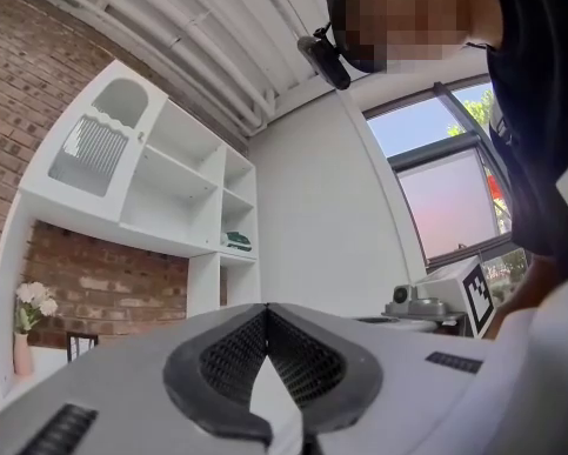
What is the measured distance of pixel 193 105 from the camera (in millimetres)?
1230

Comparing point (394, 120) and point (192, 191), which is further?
point (394, 120)

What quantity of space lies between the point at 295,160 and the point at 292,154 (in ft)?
0.280

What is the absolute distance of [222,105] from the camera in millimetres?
1324

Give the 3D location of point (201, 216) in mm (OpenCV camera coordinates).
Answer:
(-429, -51, 865)

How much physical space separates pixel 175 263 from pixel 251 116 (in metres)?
1.417

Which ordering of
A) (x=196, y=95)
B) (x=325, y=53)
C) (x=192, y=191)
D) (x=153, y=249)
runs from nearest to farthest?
(x=325, y=53) < (x=153, y=249) < (x=192, y=191) < (x=196, y=95)

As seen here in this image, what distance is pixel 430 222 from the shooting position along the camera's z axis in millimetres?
1177

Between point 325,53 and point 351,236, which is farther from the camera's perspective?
point 351,236

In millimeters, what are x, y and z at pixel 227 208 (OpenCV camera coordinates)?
(-363, -119, 1100)

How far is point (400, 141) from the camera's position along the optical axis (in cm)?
139.7

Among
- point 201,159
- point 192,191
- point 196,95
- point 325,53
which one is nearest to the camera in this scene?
point 325,53

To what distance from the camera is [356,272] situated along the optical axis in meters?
1.016

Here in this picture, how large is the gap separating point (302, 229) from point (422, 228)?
925 millimetres

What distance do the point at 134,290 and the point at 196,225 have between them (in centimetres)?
44.7

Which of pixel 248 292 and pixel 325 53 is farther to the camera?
pixel 248 292

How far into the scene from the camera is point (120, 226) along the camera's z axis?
41.8 centimetres

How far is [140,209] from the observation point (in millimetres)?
681

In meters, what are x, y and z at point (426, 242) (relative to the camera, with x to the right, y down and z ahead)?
(1.057, 0.129, 1.156)

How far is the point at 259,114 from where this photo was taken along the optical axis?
5.017 feet

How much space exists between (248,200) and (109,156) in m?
0.830

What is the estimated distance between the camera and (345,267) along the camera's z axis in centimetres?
105.3

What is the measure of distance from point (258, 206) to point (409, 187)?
128.4 cm
